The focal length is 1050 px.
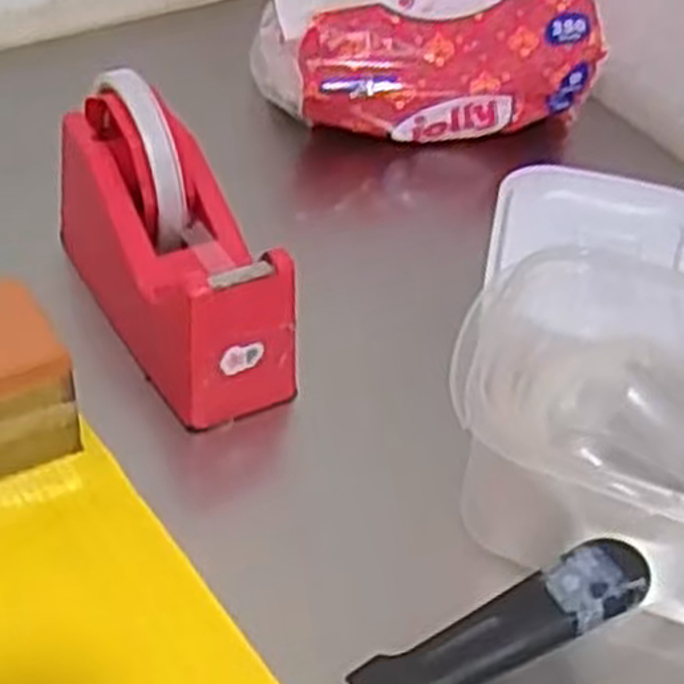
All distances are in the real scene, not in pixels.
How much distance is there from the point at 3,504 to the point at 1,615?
54 mm

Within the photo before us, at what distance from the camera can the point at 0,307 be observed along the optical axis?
439 mm

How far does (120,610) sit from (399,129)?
0.360 m

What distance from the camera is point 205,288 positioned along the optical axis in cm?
44.1

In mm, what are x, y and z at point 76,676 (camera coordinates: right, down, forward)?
(-100, 125, 379)

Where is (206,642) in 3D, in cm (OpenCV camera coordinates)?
(-5.2, 11.6, 39.5)

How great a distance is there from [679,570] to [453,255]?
28.4 centimetres

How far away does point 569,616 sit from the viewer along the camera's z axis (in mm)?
375

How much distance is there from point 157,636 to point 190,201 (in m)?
0.204

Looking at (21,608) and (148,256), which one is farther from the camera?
(148,256)

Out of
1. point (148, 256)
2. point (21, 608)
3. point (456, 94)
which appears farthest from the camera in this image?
point (456, 94)

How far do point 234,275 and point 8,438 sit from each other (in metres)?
0.116

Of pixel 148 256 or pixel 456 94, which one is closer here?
pixel 148 256

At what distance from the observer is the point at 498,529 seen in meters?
0.448

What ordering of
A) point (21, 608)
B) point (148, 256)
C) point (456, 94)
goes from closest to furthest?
point (21, 608), point (148, 256), point (456, 94)

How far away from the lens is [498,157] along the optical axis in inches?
27.07

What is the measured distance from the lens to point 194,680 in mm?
382

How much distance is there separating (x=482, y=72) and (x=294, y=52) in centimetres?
11.0

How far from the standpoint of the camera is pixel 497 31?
0.643 m

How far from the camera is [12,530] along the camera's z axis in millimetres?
423

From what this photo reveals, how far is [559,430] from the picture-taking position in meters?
0.469

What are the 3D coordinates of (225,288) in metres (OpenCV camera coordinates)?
(-0.049, -0.021, 0.445)
